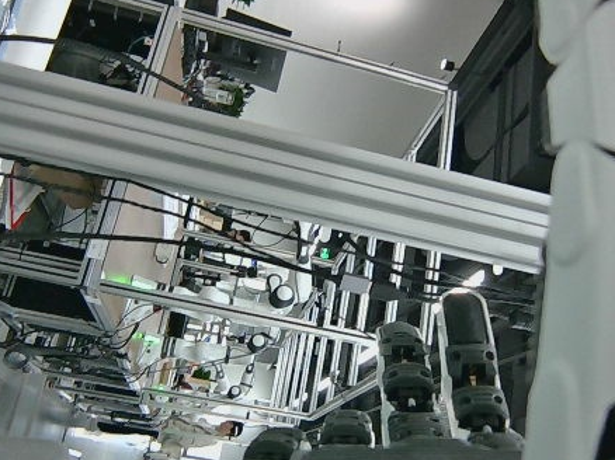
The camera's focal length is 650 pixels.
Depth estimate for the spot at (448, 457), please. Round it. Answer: 0.15 m
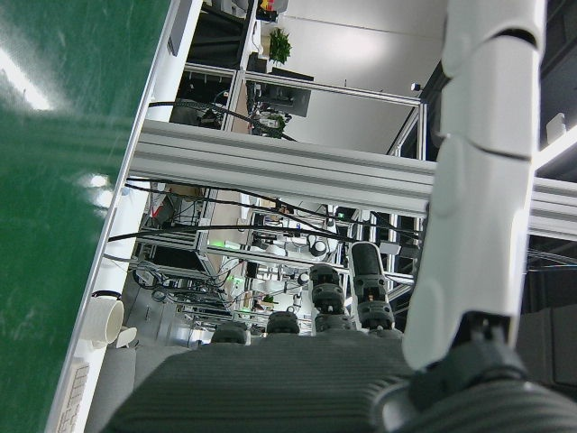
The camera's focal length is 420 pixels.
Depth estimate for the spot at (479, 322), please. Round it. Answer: 0.08 m
